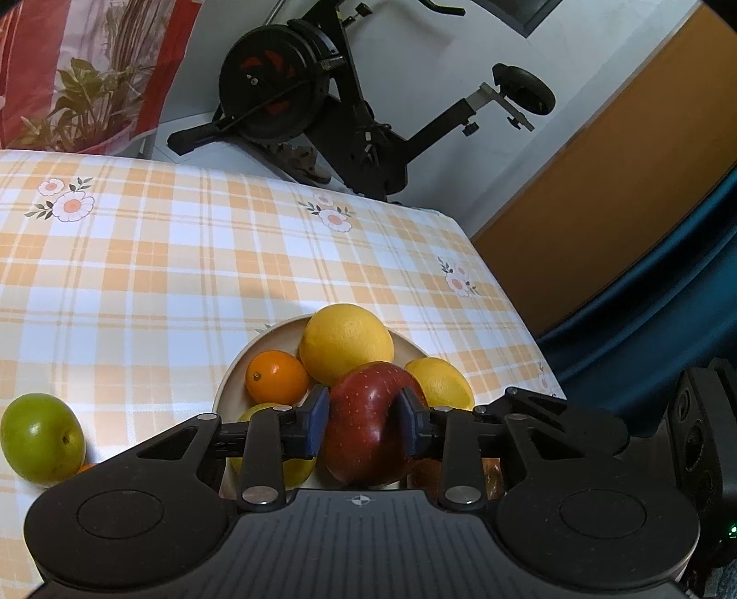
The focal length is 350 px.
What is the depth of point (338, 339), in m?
0.199
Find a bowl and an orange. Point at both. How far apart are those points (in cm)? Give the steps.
Bowl: at (234, 400), depth ≈ 17.3 cm
Orange: at (275, 375), depth ≈ 17.6 cm
Offset across the image ≈ 2.7 cm
Depth offset = 17.6 − 17.3 = 0.3 cm
Total distance = √(offset across the image² + depth offset²) = √(2.7² + 0.3²) = 2.7 cm
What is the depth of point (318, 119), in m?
1.048
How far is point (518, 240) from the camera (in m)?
0.724
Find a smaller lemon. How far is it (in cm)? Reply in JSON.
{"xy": [443, 385], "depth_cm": 21.7}
